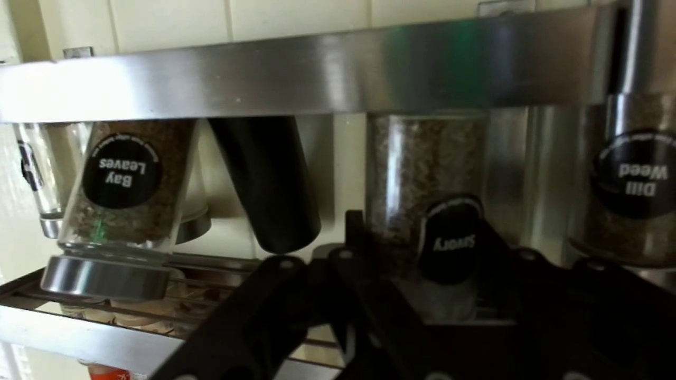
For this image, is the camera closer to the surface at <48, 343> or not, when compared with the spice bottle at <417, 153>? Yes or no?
no

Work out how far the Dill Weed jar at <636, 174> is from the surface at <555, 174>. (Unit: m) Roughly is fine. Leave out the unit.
0.05

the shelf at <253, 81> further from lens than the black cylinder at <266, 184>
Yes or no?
no

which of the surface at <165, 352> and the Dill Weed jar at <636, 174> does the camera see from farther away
surface at <165, 352>

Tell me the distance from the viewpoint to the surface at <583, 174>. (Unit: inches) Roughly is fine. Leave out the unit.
6

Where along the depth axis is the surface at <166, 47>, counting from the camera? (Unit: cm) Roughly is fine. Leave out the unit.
23

